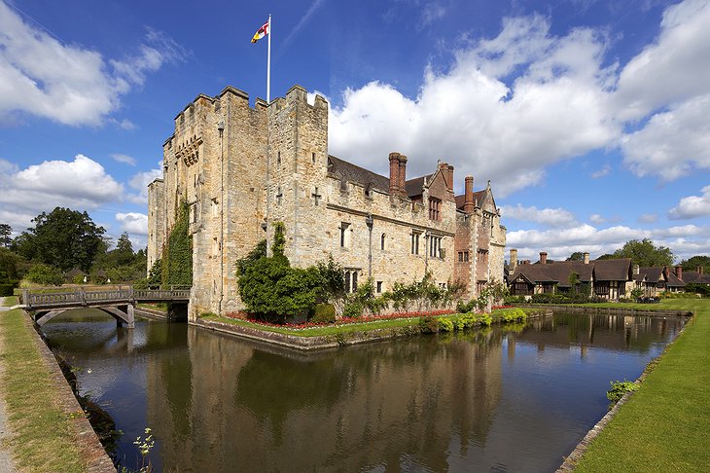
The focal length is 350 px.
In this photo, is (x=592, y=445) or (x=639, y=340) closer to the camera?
(x=592, y=445)

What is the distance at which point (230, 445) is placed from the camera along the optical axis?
23.7 ft

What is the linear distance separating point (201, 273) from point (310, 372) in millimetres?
14675

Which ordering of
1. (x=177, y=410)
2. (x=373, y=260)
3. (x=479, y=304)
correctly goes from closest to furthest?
1. (x=177, y=410)
2. (x=373, y=260)
3. (x=479, y=304)

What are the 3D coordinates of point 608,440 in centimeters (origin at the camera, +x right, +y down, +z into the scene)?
(453, 364, 625)

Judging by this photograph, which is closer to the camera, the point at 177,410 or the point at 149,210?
the point at 177,410

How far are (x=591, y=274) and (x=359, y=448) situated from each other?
185ft

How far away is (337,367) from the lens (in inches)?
521

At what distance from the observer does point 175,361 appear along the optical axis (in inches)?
554

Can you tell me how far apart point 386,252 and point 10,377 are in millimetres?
19645

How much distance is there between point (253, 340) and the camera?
17719 millimetres

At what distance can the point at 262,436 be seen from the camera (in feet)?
25.1

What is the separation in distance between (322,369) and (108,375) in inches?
295

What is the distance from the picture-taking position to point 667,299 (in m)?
55.6

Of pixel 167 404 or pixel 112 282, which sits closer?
pixel 167 404

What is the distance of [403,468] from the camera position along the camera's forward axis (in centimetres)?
661

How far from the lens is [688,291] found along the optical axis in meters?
62.6

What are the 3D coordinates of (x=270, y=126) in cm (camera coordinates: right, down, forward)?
(-529, -693, 2198)

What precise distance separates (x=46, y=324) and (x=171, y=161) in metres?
15.3

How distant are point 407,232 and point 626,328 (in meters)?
18.8

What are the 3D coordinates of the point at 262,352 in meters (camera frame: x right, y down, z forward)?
(-4.03, 5.04, 15.18)

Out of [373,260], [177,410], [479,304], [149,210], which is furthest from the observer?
[149,210]

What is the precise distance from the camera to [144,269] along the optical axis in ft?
202
